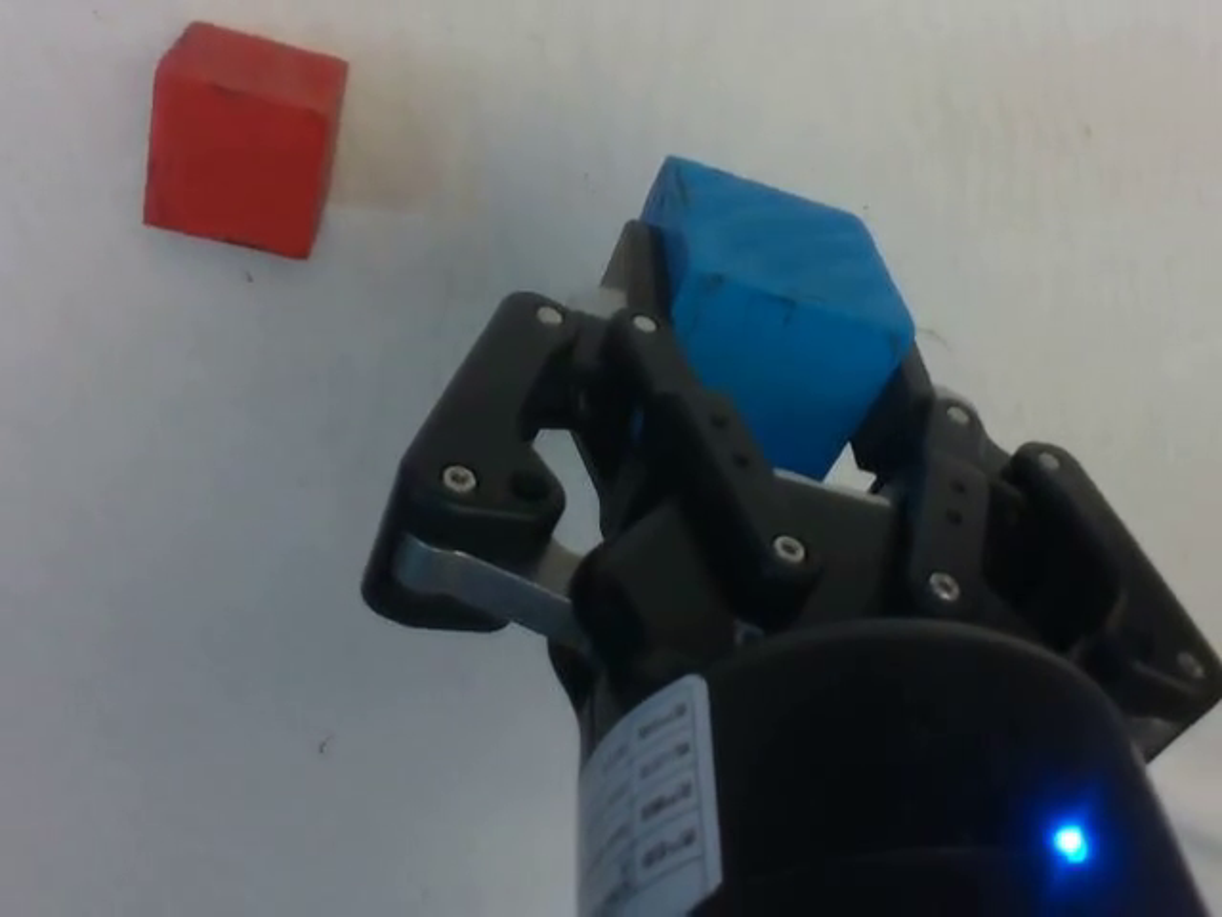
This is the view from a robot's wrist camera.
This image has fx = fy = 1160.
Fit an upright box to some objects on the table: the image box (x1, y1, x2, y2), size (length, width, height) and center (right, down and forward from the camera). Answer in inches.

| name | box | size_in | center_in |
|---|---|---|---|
| red cube | [145, 23, 348, 258] | [2.0, 2.0, 2.0] | [-4.4, -4.0, 14.4] |

